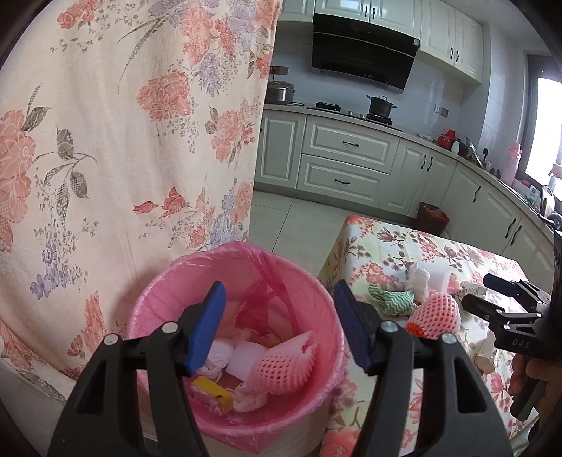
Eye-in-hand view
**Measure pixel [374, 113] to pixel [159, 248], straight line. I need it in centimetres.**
about 186.4 cm

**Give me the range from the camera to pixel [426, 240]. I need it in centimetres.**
about 49.5 cm

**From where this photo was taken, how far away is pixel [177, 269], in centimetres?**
about 25.8 cm

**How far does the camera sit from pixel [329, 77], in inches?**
about 64.4 in

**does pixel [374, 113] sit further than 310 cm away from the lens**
no

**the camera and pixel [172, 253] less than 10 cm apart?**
no

